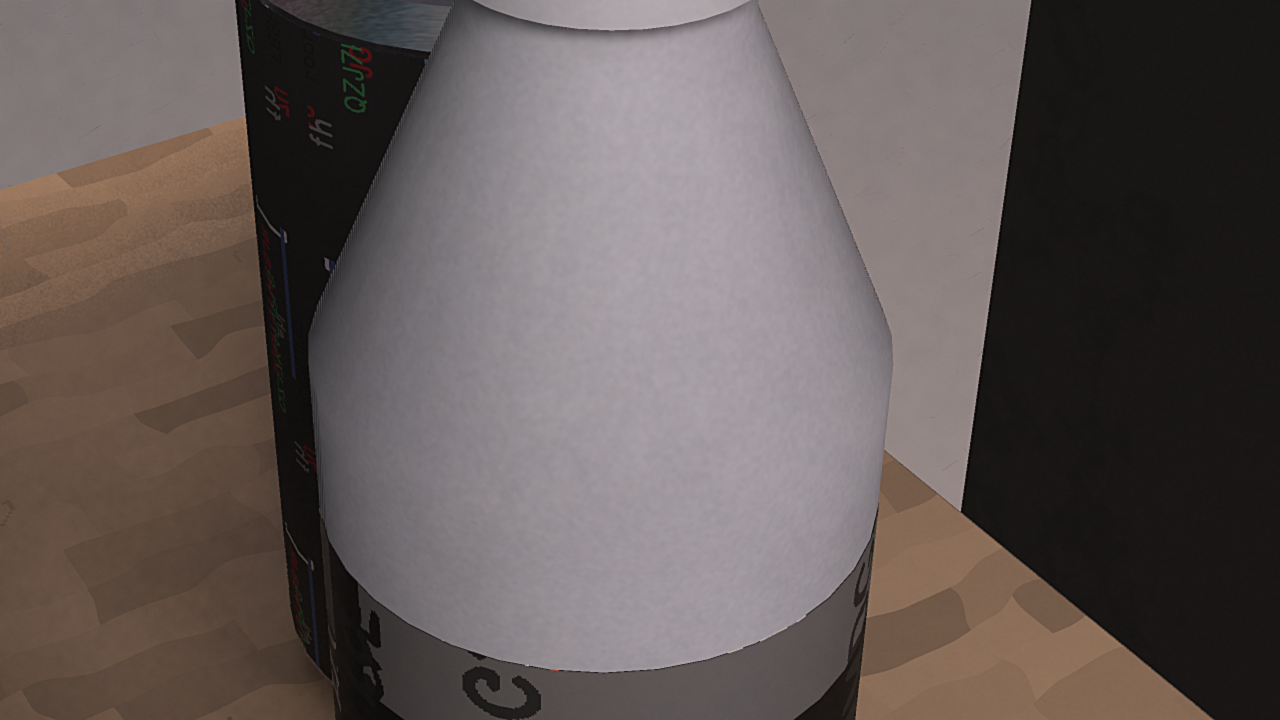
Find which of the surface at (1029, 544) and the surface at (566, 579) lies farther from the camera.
I'd go with the surface at (1029, 544).
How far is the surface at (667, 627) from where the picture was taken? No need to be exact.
Around 20 centimeters.
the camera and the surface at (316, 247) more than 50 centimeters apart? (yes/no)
No.
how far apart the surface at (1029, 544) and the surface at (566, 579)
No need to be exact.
I get 54 centimeters.
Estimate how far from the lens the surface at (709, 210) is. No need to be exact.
Roughly 19 centimeters.
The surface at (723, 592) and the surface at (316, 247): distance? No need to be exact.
Estimated: 11 centimeters.
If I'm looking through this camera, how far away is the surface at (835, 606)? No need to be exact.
The surface at (835, 606) sits about 22 centimeters away.
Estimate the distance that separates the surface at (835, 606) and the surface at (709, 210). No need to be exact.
~5 centimeters
